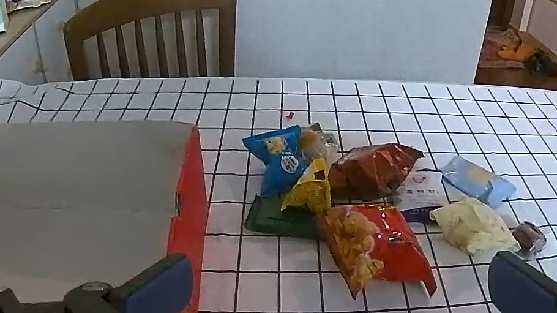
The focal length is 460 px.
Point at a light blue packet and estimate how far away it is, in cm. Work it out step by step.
Pixel: (477, 180)
Endpoints: (443, 165), (510, 199)
Span in pixels = √((510 - 443)² + (199 - 165)²) = 75 px
Physical span ≈ 9.3 cm
Depth = focal length × physical span / span in pixels = 460 × 9.3 / 75 = 57.0 cm
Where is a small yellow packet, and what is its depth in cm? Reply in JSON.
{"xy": [309, 189], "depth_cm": 45.0}
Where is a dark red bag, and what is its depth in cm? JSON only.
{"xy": [374, 168], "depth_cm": 45.5}
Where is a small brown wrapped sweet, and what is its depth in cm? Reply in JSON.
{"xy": [529, 233], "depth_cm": 44.1}
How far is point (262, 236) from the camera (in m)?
0.446
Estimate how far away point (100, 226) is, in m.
0.423
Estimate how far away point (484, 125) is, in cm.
65.6
